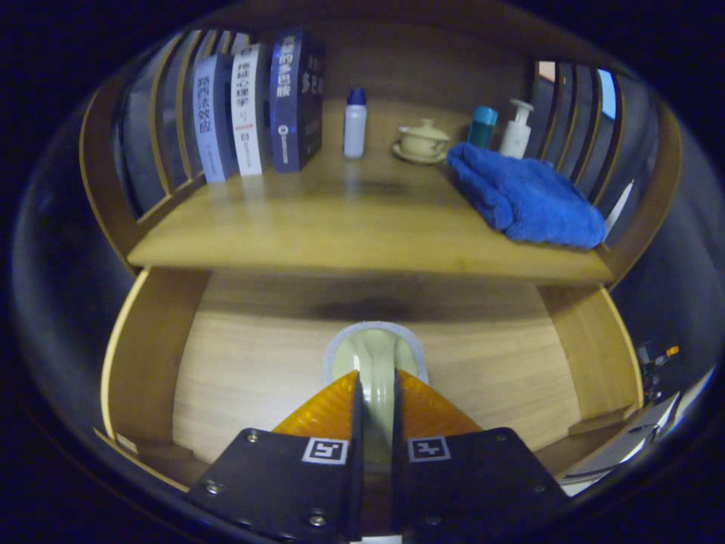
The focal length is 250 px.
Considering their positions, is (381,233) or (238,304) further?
(238,304)

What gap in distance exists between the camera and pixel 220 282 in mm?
309

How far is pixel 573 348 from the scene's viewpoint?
229 mm

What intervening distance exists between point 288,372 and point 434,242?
0.683ft

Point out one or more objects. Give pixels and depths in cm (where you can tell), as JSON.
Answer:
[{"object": "countertop", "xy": [344, 227], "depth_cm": 20.8}, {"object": "teal-capped bottle", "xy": [482, 127], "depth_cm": 29.6}, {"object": "blue cap", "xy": [356, 97]}, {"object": "folded blue towel", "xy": [526, 200], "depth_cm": 18.3}, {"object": "saucer", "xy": [419, 159], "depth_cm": 33.5}, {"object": "pump bottle", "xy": [516, 130], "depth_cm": 28.9}]

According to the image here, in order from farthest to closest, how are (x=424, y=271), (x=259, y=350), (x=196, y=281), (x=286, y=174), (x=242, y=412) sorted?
(x=286, y=174) > (x=196, y=281) > (x=259, y=350) > (x=242, y=412) > (x=424, y=271)

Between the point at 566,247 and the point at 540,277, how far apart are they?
0.091 metres

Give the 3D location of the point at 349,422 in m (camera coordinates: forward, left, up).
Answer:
(0.079, 0.006, -0.066)

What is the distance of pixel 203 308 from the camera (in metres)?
0.279

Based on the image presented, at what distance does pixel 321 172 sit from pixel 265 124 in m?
0.122

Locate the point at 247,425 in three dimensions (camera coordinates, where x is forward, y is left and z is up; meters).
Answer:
(0.188, 0.125, -0.180)

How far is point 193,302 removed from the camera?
0.269m

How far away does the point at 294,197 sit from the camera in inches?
9.84

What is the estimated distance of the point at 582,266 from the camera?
19.3 centimetres

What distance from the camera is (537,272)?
7.10 inches

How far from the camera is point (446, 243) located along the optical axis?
19.8 cm

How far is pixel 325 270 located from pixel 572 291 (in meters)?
0.317

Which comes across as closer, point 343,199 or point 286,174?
point 343,199
